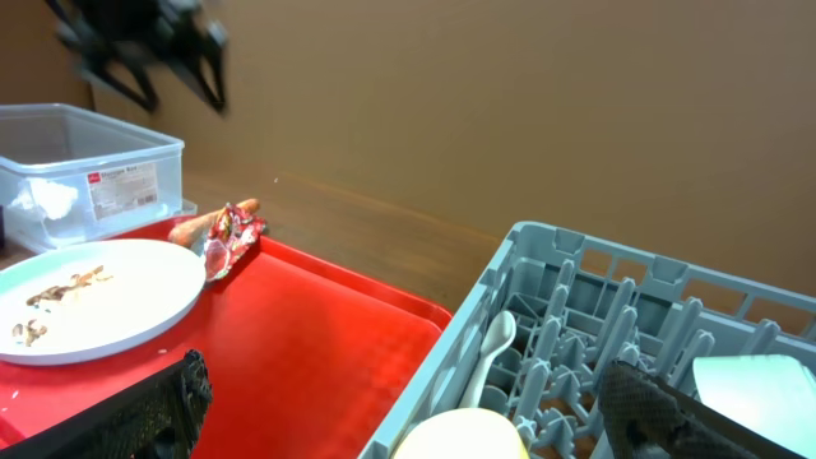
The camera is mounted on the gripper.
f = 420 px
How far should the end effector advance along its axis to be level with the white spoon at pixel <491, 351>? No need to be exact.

20 cm

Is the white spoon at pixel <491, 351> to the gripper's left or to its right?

Right

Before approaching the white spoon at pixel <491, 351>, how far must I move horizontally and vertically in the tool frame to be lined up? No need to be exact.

7 cm right, then 16 cm down

